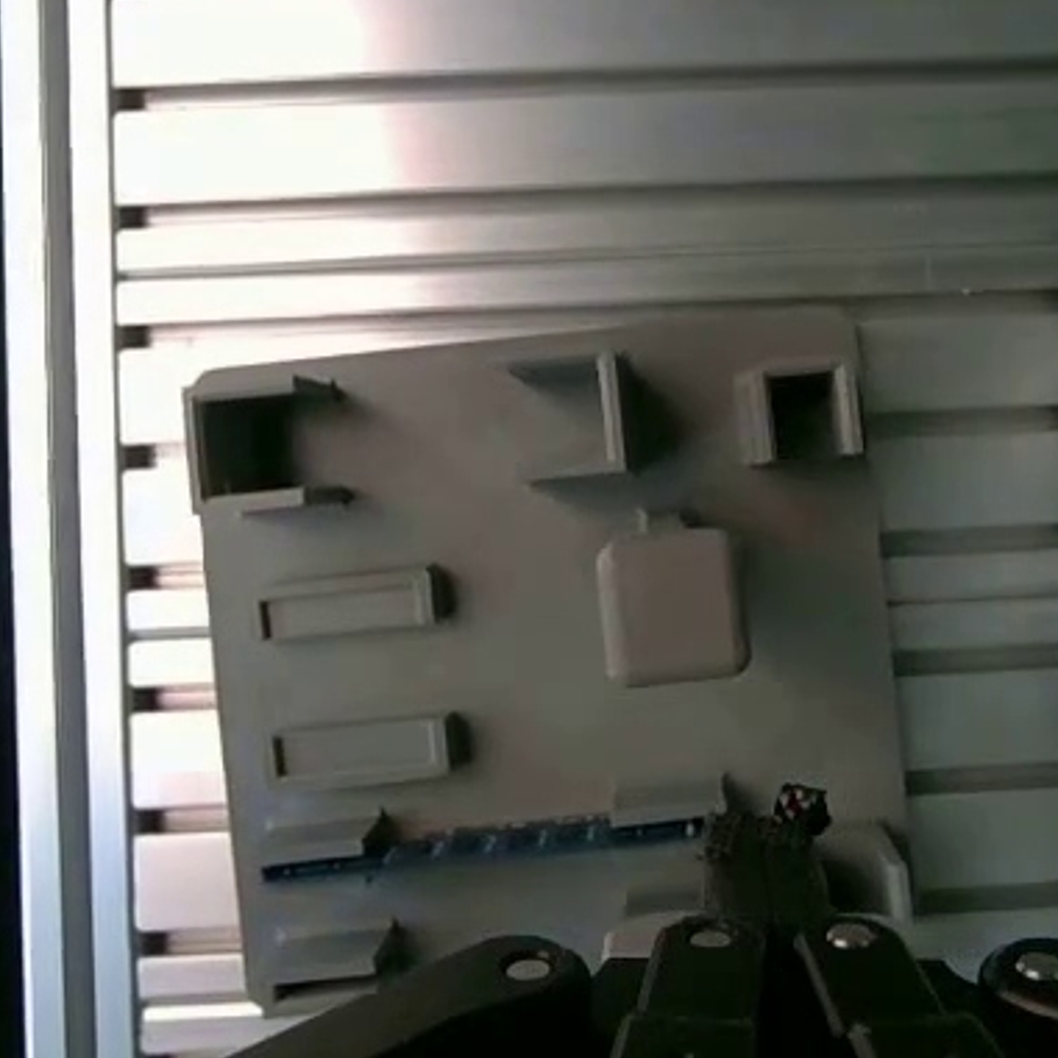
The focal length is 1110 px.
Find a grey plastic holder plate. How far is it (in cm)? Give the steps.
Location: (424, 672)
Endpoints: (218, 690), (888, 616)
Size in pixels = √((888 − 218)² + (690 − 616)²) = 674 px
True size ≈ 21.6 cm
Depth = focal length × true size / size in pixels = 1110 × 21.6 / 674 = 35.6 cm
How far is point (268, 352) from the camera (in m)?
0.362
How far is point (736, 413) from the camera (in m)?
0.358
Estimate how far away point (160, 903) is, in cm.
35.4
